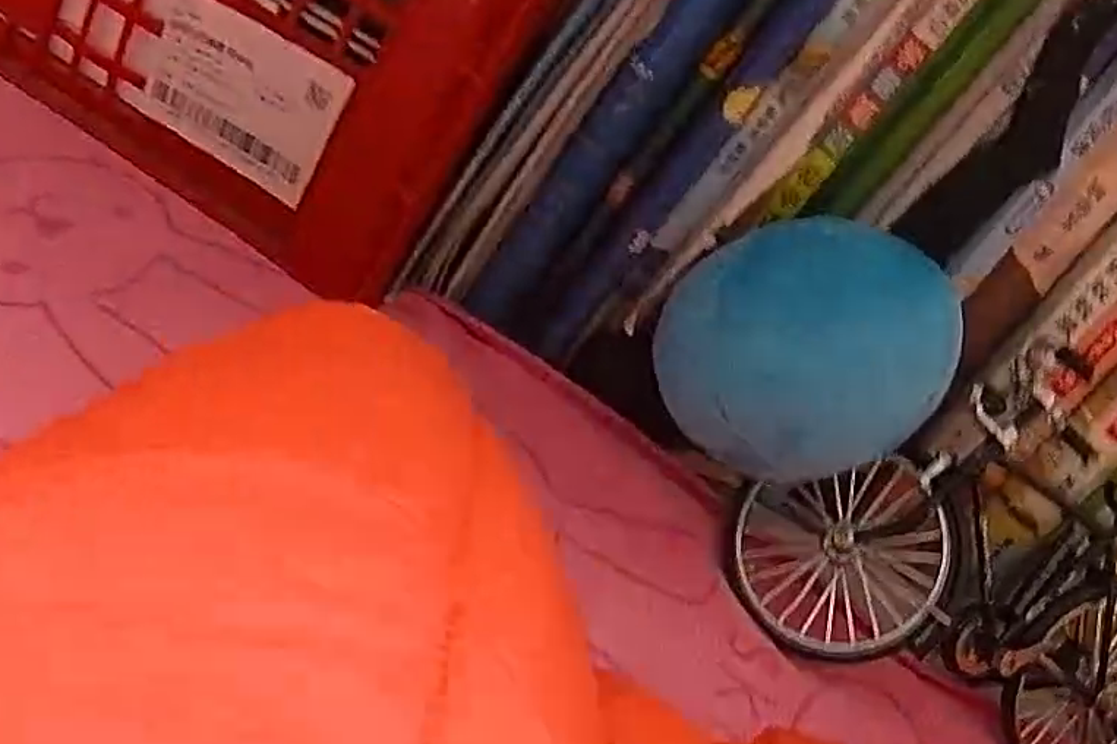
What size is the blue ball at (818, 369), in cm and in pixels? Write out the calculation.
Physical size ≈ 6.2 cm
Edge pixels: (763, 227), (855, 463)
Size in pixels = √((855 − 763)² + (463 − 227)²) = 253 px
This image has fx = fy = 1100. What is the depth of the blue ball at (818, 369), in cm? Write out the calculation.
Depth = focal length × physical size ÷ size in pixels = 1100 × 6.2 ÷ 253 = 27.0 cm
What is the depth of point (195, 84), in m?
0.270
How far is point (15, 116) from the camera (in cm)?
27.0
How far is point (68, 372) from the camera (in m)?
0.223
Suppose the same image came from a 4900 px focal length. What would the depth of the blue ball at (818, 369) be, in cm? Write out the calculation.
Depth = focal length × physical size ÷ size in pixels = 4900 × 6.2 ÷ 253 = 120.1 cm
